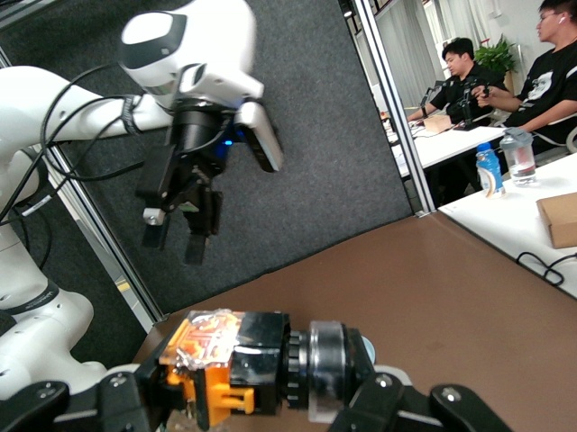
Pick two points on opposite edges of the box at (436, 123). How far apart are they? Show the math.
True size ~ 19.9 cm
Endpoints: (424, 127), (450, 120)
Apparent size = sqrt((450 - 424)**2 + (127 - 120)**2) = 27 px
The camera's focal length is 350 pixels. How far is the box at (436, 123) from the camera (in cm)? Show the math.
Depth = focal length * true size / apparent size = 350 * 19.9 / 27 = 258.0 cm
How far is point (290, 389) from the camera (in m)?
0.118
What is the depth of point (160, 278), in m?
1.435
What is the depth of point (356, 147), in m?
1.339
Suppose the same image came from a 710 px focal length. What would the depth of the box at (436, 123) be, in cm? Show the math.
Depth = focal length * true size / apparent size = 710 * 19.9 / 27 = 523.3 cm
